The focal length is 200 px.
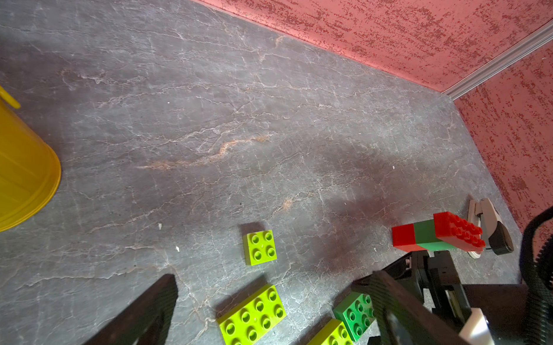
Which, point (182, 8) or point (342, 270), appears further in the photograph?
point (182, 8)

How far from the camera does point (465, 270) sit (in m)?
0.395

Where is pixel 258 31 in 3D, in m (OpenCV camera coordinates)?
(-0.037, -0.263, 0.391)

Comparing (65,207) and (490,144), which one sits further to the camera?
(490,144)

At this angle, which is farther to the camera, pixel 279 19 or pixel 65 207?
pixel 279 19

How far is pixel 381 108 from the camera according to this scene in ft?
1.585

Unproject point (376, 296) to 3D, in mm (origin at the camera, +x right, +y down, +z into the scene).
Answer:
(46, 53, 92)

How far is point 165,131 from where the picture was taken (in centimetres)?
24.5

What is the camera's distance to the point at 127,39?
0.267 metres

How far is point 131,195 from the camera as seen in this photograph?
0.206 m

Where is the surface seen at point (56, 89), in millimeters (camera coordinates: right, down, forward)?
(-240, -85, 211)

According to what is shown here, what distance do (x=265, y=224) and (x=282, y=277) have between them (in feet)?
0.203

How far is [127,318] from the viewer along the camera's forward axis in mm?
66

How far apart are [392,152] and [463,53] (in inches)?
17.05

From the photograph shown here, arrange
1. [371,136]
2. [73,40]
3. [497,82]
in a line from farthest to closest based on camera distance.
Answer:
[497,82]
[371,136]
[73,40]

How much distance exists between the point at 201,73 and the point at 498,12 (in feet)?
2.327

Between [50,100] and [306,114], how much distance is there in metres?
0.335

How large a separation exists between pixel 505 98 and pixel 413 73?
0.961 feet

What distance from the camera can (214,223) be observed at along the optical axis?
0.231m

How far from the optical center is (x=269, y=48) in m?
0.388

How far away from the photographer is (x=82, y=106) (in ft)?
0.709

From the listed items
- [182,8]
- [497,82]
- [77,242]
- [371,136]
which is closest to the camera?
[77,242]

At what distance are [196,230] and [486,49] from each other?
888 millimetres
